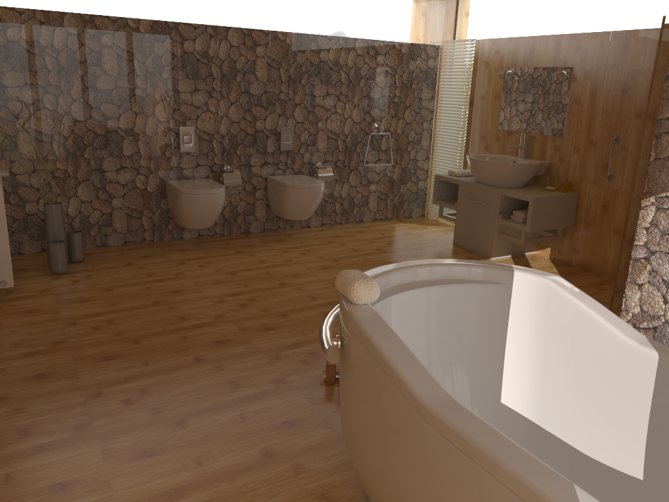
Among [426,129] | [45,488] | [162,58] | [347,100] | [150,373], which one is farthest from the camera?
[426,129]

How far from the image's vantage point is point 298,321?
3.31 m

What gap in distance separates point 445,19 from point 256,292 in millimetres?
3484

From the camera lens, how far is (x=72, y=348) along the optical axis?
9.42ft

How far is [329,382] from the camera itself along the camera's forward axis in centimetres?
263

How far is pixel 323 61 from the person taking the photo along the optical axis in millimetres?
5064

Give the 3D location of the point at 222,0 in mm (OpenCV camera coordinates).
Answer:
(-872, -1949, 4508)

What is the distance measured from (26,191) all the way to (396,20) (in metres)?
3.45

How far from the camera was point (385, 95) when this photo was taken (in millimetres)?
5471

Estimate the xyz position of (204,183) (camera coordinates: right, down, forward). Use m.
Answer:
(-1.03, -0.54, 4.60)

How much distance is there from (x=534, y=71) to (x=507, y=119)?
0.46m

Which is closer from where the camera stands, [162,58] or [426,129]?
[162,58]

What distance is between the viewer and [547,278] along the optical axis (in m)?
2.01

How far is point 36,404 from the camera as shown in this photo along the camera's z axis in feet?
7.76

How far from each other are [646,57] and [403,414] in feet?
9.45

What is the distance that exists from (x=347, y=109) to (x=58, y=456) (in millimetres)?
3991

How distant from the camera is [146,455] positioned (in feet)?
6.83

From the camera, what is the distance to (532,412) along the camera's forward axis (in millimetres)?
2053

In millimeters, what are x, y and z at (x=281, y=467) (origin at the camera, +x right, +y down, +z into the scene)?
(-186, 764, 2045)

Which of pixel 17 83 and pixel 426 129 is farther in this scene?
pixel 426 129

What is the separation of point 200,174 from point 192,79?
76 centimetres

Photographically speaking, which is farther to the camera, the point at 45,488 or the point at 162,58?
the point at 162,58

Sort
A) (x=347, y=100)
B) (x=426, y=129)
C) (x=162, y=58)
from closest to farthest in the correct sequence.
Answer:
(x=162, y=58) → (x=347, y=100) → (x=426, y=129)
